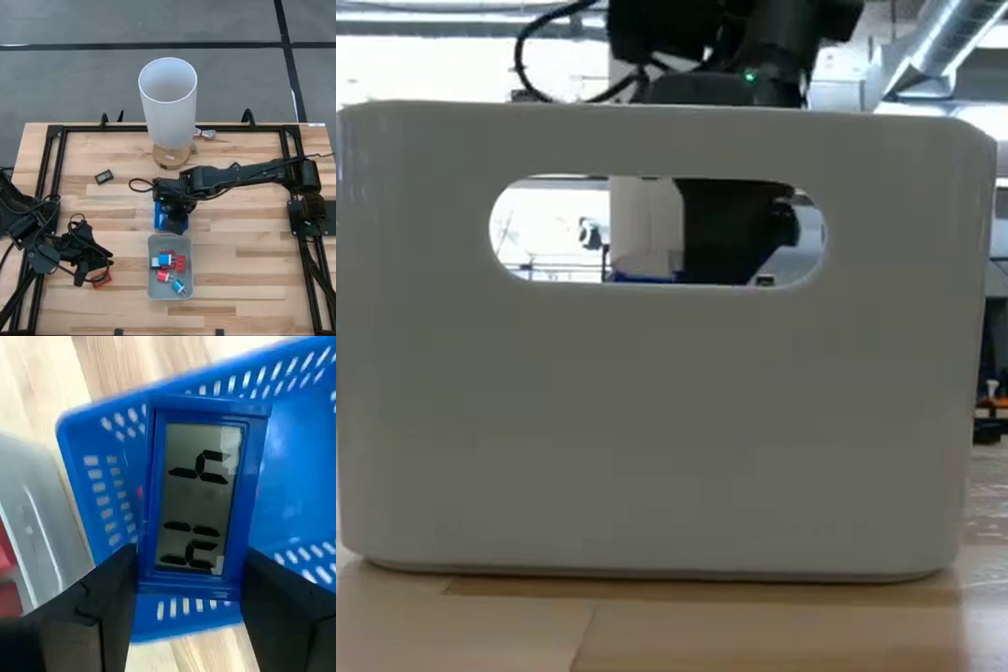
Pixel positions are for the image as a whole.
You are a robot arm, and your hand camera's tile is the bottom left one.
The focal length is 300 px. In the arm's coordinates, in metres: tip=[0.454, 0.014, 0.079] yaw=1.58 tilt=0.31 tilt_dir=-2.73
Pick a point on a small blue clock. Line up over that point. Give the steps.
Small blue clock: at (200, 504)
Spot straight below the gripper: (187, 557)
Gap right in the picture ≈ 0.004 m
Gap up in the picture ≈ 0.020 m
Picture right, in the arm's axes = (cos(yaw), sin(yaw)) = (cos(1.58), sin(1.58)) = (-0.009, 1.000)
Picture up, in the arm's axes = (-sin(yaw), cos(yaw)) = (-1.000, -0.009)
Move = gap right × picture right + gap up × picture up = 0.004 × (-0.009, 1.000) + 0.020 × (-1.000, -0.009) = (-0.020, 0.004) m
Goal = tip + move = (0.454, 0.014) + (-0.020, 0.004) = (0.434, 0.018) m
Distance to move = √((-0.020)² + 0.004²) = 0.02040 m
Lined up to begin with (within 0.02 m)? 0.02040 ≥ 0.02, so no
